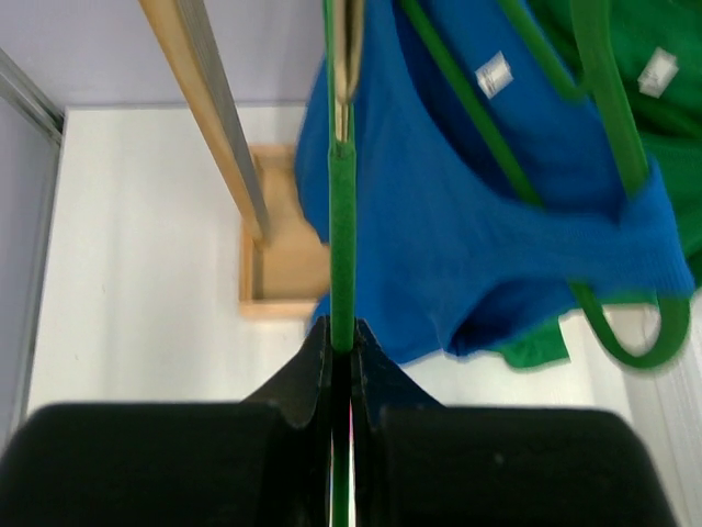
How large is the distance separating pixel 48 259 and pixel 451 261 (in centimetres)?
55.1

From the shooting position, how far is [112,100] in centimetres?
63.6

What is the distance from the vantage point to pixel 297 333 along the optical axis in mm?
569

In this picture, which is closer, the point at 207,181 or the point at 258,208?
the point at 258,208

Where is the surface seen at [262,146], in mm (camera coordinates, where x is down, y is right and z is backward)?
(-168, -125, -592)

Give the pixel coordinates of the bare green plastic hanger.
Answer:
(342,254)

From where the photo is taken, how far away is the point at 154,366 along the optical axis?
54.4 cm

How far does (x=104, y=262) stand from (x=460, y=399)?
1.679ft

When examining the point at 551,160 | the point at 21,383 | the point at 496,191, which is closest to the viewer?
the point at 551,160

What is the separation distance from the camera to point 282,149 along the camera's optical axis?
59.4 cm

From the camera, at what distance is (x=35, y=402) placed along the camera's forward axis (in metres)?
0.52

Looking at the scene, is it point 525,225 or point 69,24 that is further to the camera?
point 69,24

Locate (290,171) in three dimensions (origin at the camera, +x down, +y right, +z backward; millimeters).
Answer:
(-140, -92, -627)

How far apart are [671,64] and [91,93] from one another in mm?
694

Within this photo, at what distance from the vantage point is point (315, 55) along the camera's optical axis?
58.1cm

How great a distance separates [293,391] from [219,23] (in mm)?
564

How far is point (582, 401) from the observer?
0.57 metres

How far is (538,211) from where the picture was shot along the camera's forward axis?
21.7 centimetres
